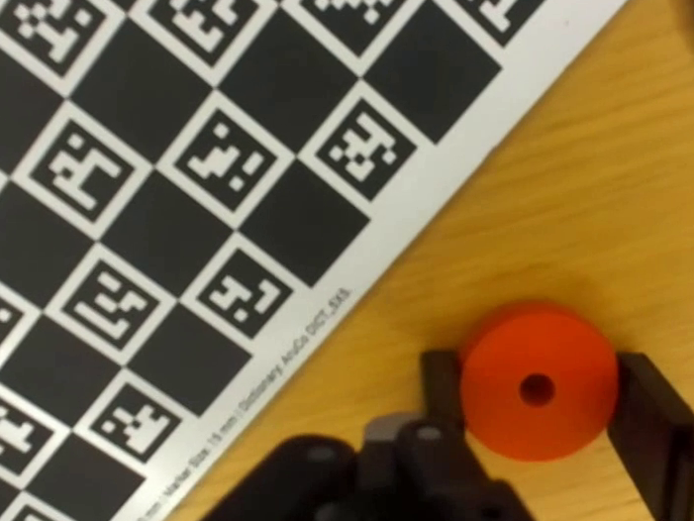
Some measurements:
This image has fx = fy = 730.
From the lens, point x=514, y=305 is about 6.3 inches away.
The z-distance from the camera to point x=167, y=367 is 6.4 inches.
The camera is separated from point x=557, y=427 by 6.3 inches.
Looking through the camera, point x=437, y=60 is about 5.6 inches away.
